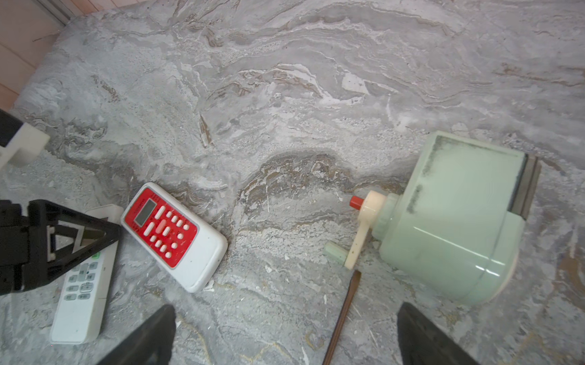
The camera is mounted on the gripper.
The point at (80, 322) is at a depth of 21 cm.
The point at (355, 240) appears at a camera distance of 17 cm.
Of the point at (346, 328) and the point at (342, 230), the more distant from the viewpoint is the point at (342, 230).
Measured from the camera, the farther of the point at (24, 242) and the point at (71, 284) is the point at (71, 284).
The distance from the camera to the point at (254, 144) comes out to 26 cm.
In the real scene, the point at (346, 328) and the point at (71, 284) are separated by 28 cm, point to point.
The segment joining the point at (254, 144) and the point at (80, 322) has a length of 24 cm.
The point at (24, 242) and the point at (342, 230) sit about 26 cm from each other.
